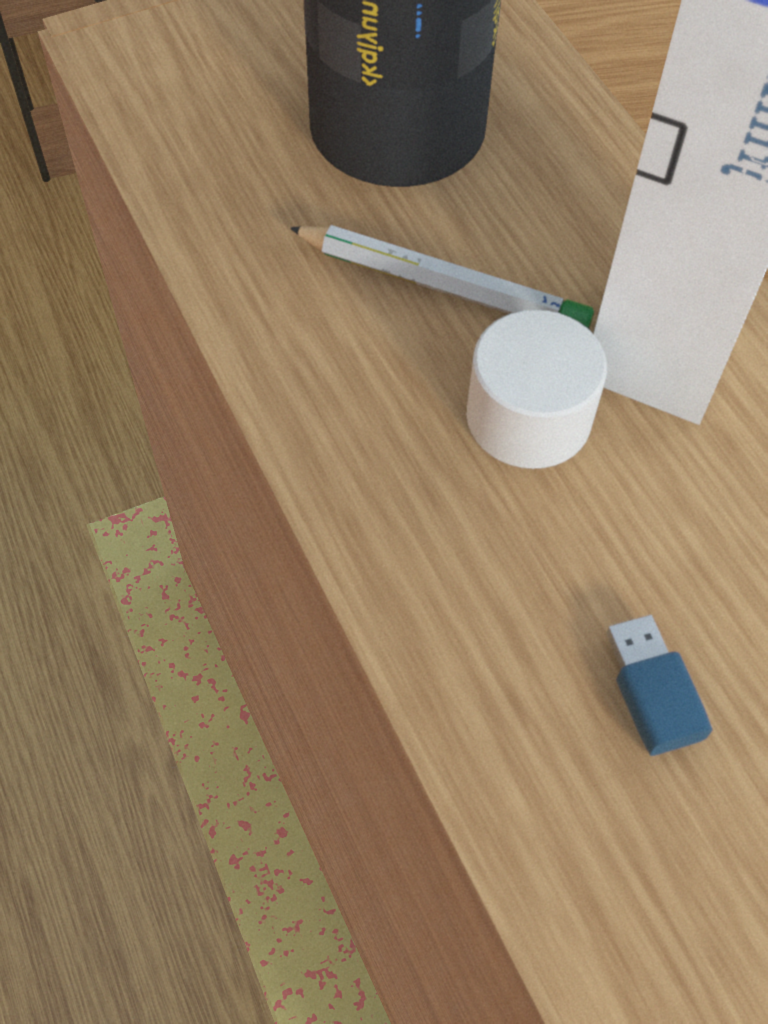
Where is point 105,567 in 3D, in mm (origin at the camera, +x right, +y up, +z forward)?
(-181, -36, 794)

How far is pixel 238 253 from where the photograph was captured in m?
0.384

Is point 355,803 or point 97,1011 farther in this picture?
point 97,1011

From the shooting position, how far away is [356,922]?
61.8 cm

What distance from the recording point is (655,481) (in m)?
0.344

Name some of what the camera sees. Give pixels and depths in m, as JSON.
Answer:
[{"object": "USB stick", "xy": [657, 688], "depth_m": 0.303}, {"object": "pencil", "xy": [438, 274], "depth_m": 0.370}]

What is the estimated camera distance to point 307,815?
2.116 ft

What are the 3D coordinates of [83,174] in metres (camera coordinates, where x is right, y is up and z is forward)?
(-0.116, 0.130, 0.472)

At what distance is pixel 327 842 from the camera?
59.7 cm

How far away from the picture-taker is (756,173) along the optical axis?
10.79 inches

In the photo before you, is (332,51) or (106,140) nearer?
(332,51)

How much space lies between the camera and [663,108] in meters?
0.271

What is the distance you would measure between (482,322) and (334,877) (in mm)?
368

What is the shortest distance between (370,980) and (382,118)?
480mm

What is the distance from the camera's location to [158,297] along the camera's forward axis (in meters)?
0.407

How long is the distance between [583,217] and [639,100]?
8.33 inches

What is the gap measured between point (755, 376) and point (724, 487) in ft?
0.136

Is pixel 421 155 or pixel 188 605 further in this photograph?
pixel 188 605
